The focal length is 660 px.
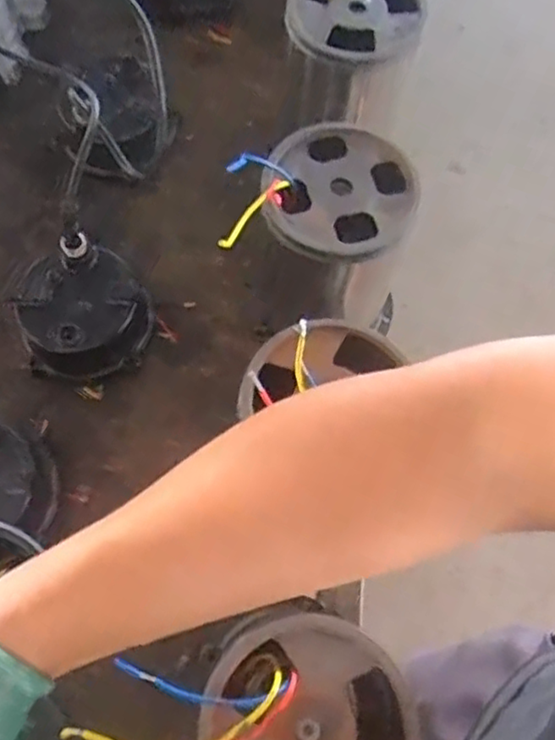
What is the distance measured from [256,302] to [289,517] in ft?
1.295

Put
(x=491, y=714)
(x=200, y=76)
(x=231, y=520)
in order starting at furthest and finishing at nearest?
(x=200, y=76)
(x=491, y=714)
(x=231, y=520)

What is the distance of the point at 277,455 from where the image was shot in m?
0.292

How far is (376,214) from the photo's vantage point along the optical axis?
0.489 m

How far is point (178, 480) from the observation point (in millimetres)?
305

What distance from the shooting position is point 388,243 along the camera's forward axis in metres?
0.476

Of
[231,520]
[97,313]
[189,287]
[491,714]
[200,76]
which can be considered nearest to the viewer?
[231,520]

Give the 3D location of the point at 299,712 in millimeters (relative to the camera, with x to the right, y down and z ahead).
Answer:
(12, 188, 367)

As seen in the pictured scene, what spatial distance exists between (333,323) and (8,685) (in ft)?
0.933

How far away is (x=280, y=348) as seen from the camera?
1.427 feet

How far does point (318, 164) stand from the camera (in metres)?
0.500

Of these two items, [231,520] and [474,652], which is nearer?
[231,520]

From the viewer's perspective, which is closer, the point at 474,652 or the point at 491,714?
the point at 491,714

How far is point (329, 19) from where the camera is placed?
0.550 metres

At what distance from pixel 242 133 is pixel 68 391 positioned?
0.346m

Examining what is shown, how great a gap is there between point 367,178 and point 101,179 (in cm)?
32.4

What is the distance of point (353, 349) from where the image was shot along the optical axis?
0.452 meters

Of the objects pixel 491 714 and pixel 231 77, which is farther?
pixel 231 77

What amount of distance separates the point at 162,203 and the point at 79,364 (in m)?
0.200

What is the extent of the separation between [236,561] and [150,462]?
0.313 metres

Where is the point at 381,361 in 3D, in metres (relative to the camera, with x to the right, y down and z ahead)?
(0.070, -0.006, 0.450)

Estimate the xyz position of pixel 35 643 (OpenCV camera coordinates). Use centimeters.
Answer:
(-10.3, 11.6, 28.1)

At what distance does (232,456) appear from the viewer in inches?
11.90
